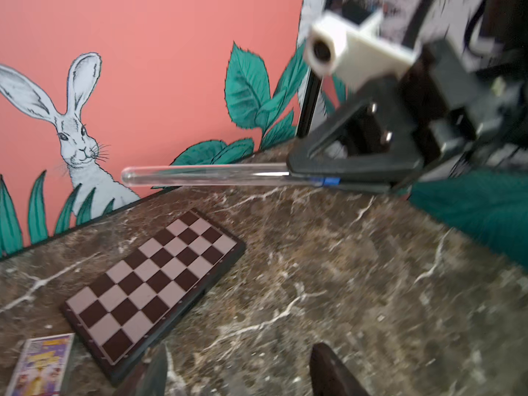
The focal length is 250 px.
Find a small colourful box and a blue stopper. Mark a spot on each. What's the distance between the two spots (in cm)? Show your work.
Small colourful box: pixel (36, 377), depth: about 31.4 cm
Blue stopper: pixel (330, 181), depth: about 17.9 cm
Difference in the image plane: about 38.8 cm
Depth difference = 31.4 - 17.9 = 13.5 cm
Total distance = sqrt(difference in the image plane^2 + depth difference^2) = sqrt(38.8^2 + 13.5^2) = 41.1 cm
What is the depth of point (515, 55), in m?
0.16
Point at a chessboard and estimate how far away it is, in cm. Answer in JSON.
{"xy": [156, 283], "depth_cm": 40.4}
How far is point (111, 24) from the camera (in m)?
0.41
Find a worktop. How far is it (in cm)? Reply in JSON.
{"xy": [385, 306], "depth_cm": 42.6}
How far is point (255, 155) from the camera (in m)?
0.74
